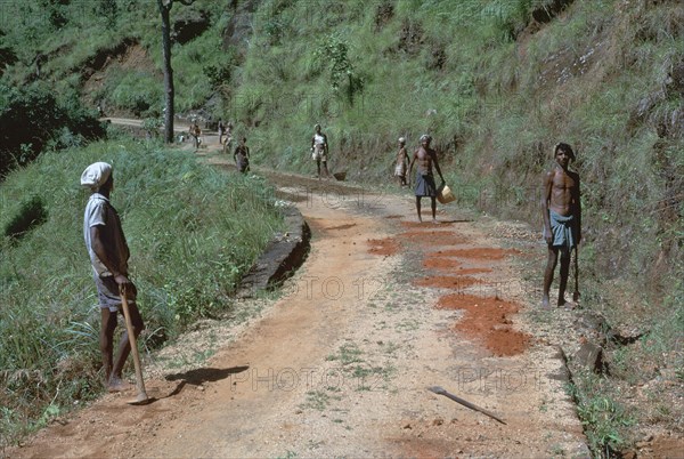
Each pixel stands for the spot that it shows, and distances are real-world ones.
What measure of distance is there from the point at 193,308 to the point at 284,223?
181 inches

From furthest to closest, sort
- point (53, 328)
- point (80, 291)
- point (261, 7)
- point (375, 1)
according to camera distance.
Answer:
point (261, 7), point (375, 1), point (80, 291), point (53, 328)

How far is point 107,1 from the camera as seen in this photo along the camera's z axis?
54.4m

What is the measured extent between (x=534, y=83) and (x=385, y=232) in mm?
5208

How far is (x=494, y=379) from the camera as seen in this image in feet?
19.8

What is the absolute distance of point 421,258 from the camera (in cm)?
1050

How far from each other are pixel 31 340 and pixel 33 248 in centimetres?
969

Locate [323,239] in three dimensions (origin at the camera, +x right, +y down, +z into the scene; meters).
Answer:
(-0.32, 0.16, 12.61)

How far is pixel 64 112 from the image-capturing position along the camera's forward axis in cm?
2561

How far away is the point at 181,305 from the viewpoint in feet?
26.0

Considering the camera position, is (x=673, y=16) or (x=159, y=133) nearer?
(x=673, y=16)

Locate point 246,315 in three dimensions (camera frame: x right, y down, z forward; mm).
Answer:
(-1027, 929, 8062)

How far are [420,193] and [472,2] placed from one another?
383 inches

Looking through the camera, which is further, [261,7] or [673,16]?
[261,7]

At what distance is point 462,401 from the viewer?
18.0 feet

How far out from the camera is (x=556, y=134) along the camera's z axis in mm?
12938

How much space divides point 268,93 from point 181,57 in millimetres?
18292

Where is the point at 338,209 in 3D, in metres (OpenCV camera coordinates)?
(-0.09, -0.43, 15.98)

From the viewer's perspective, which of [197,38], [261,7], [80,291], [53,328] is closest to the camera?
[53,328]

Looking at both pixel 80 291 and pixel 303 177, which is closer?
pixel 80 291

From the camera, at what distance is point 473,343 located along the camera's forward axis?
690 cm

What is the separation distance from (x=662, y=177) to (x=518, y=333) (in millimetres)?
3554

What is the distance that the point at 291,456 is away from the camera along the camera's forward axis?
4.77 m
